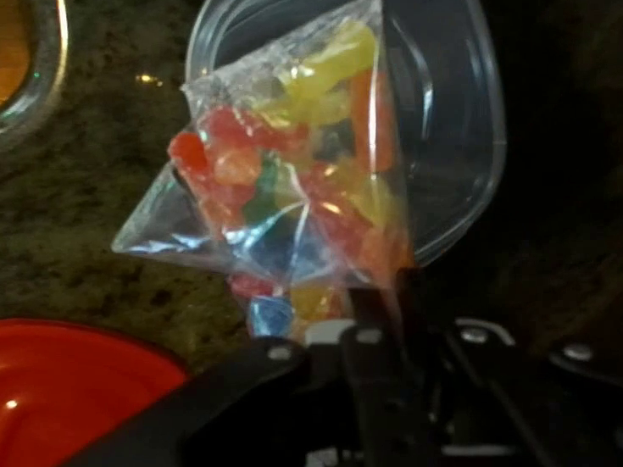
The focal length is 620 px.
distance from camera to the bowl seen at [458, 93]?

around 34.6 cm

What's the camera's distance to the surface at [407, 118]?

around 37.9 cm

Can you tell if the surface at [536, 342] is closer to the camera than the surface at [55, 202]? (Y/N)

N

Give the depth of the surface at [520, 323] relative to the camera.

around 49.6 cm

From the surface at [55, 202], how far is the bowl seen at [458, 93]?

around 22.6 cm

what's the real distance the surface at [122, 15] to the surface at [536, 342]

around 39.0 cm

In the actual world, the surface at [520, 323] is how far from the surface at [537, 305]?

around 2.0 cm

please estimate depth for the surface at [537, 305]

around 49.9 cm

